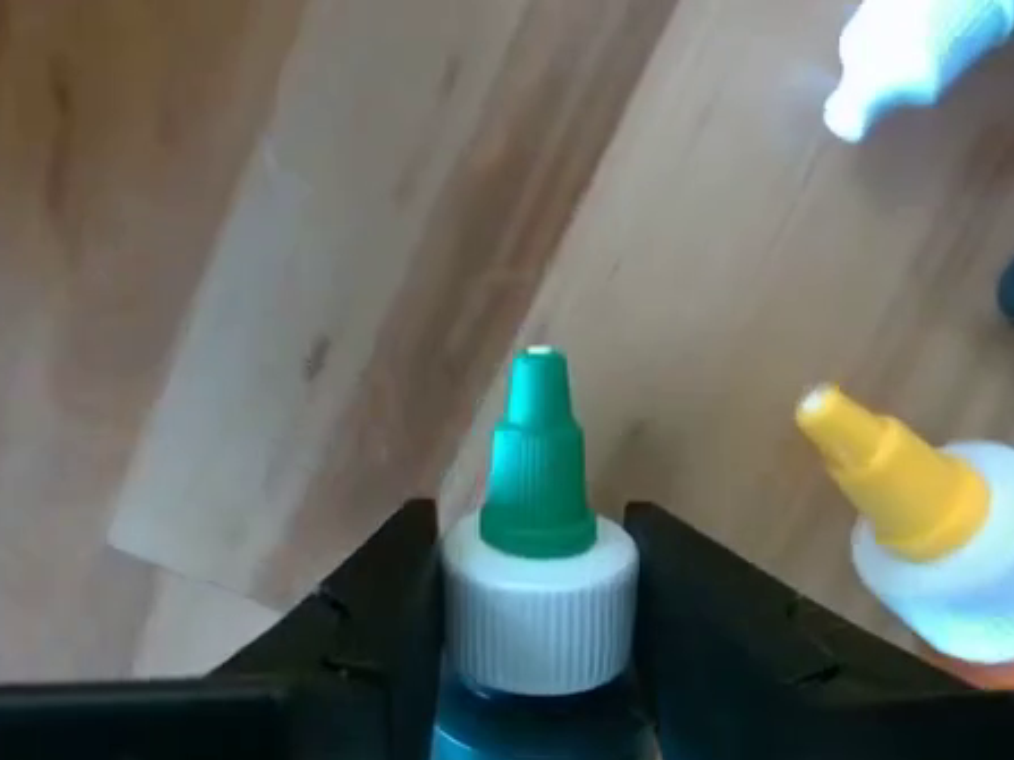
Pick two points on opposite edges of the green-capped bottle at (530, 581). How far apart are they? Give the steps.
Real span ≈ 2.3 cm
Edge pixels: (448, 581), (636, 581)
Apparent span = 636 − 448 = 188 px
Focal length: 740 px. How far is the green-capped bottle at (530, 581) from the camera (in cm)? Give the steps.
Distance from the camera = focal length × real span / apparent span = 740 × 2.3 / 188 = 9.1 cm
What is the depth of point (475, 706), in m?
0.09
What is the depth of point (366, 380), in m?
0.11
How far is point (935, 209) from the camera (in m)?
0.11
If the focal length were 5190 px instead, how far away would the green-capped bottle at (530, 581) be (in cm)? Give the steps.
Distance from the camera = focal length × real span / apparent span = 5190 × 2.3 / 188 = 63.5 cm
